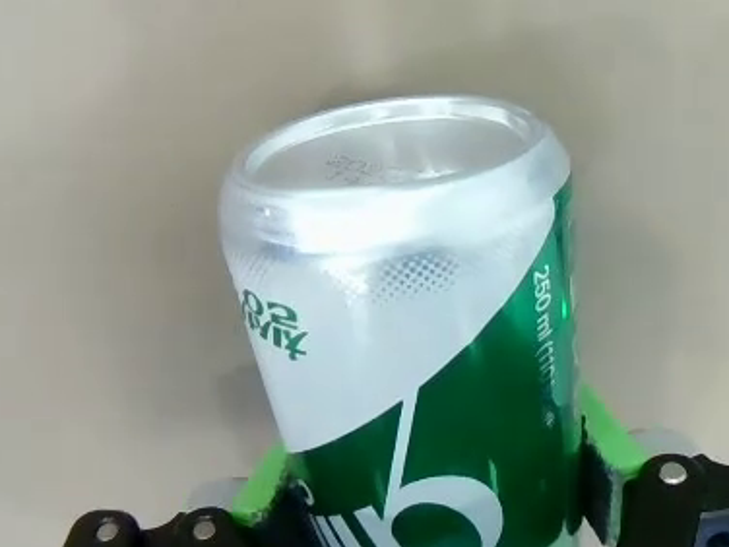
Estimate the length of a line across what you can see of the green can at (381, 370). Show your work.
Actual span ≈ 4.6 cm
Edge pixels: (260, 375), (574, 363)
Apparent span = √((574 - 260)² + (375 - 363)²) = 314 px
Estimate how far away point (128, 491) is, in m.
0.141
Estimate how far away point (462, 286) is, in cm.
8.6
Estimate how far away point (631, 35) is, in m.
0.134
